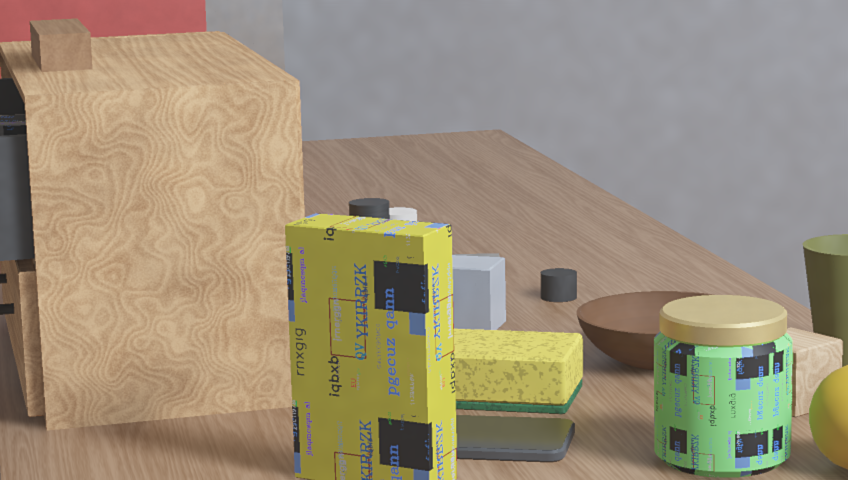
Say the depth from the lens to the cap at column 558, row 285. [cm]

174

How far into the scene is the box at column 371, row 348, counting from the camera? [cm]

126

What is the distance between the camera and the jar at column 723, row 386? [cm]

127

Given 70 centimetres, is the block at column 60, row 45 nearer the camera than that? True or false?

False.

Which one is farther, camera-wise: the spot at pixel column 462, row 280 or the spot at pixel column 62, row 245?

spot at pixel column 462, row 280

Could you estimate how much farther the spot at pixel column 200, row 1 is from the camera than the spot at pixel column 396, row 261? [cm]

182

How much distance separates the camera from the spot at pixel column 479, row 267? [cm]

164

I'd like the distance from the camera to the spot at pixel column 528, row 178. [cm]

232

